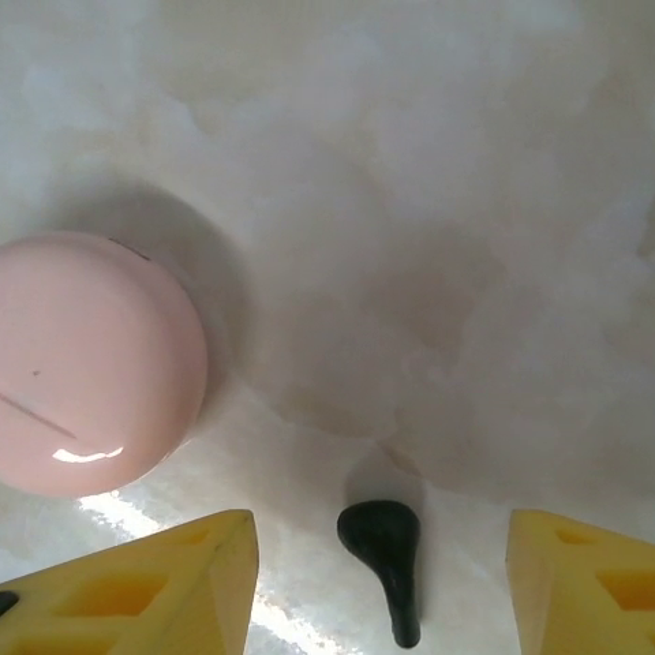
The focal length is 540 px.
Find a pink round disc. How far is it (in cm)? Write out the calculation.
Location: (74, 344)
Edges: (75, 234), (75, 496)
Apparent span = 496 - 234 = 262 px
Real span ~ 4.8 cm
Depth = focal length * real span / apparent span = 540 * 4.8 / 262 = 9.9 cm
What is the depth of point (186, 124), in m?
0.107
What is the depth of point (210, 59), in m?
0.106
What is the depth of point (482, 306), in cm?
10.7
